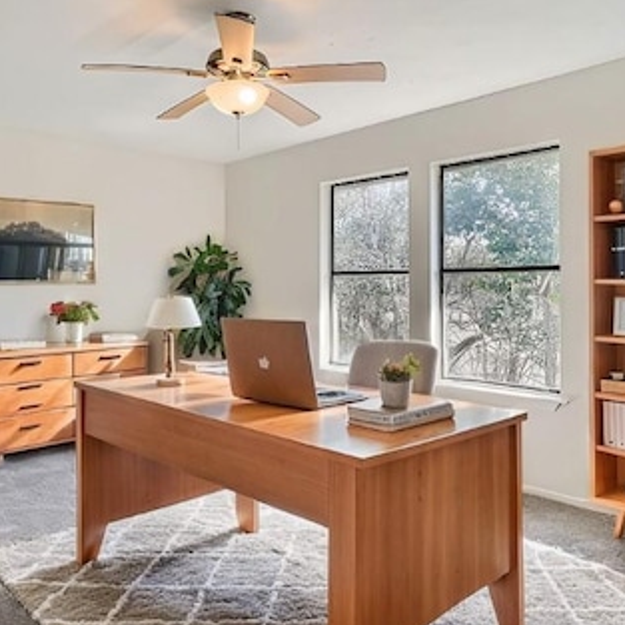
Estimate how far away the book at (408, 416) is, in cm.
196.9
